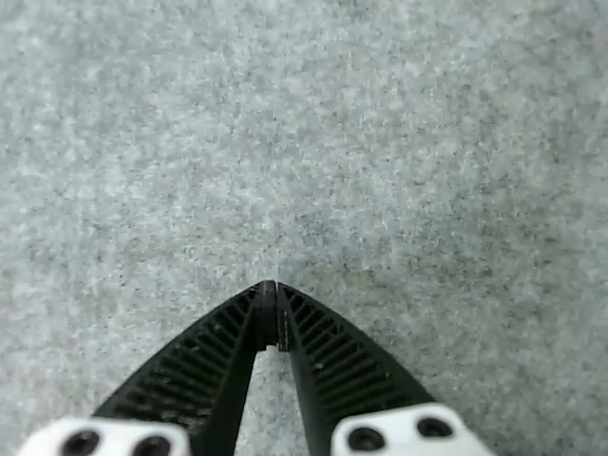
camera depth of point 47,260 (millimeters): 156
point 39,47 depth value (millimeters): 158
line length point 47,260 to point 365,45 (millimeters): 133
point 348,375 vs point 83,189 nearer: point 348,375
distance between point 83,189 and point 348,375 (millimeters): 116
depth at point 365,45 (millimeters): 140
